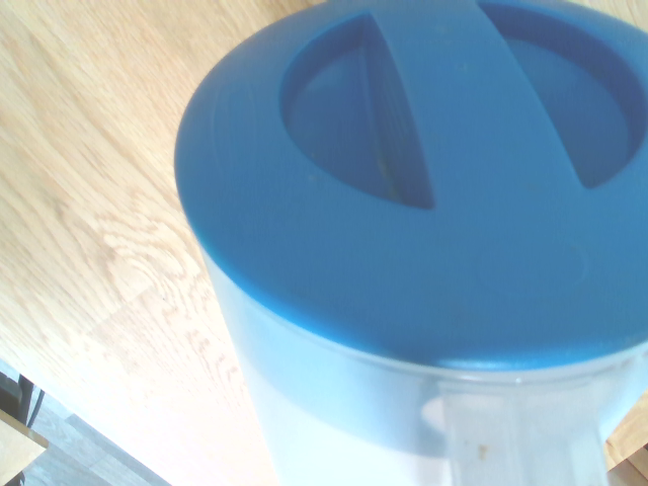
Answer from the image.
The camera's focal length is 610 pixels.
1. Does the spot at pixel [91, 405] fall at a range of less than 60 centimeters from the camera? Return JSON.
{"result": true}
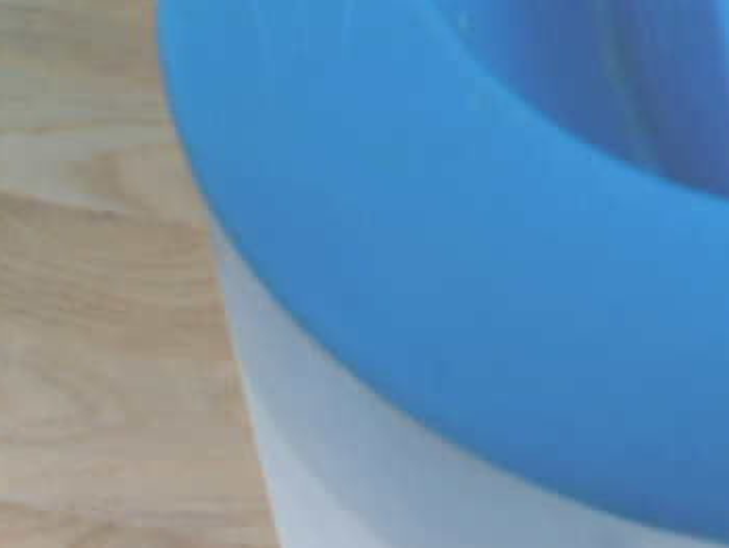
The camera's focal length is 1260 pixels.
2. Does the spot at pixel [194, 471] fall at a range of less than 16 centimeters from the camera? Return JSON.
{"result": false}
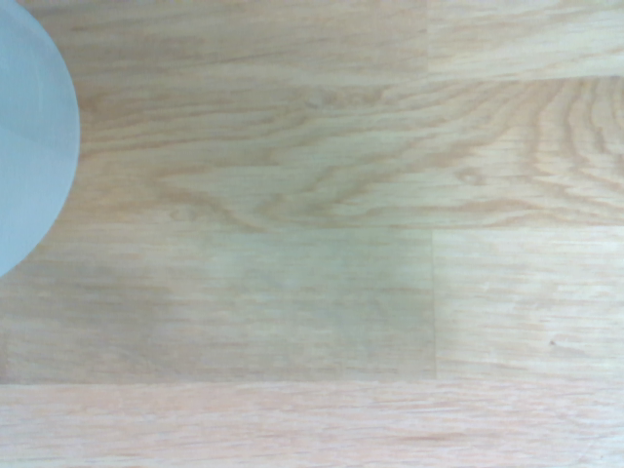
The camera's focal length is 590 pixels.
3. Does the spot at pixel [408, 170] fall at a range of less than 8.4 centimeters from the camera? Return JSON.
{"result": false}
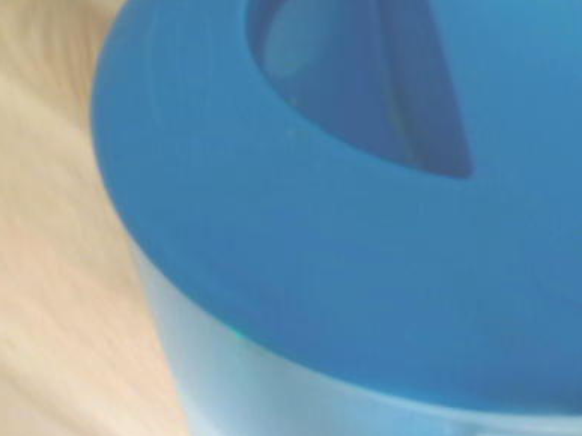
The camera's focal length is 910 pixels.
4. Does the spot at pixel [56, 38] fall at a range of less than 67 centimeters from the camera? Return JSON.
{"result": true}
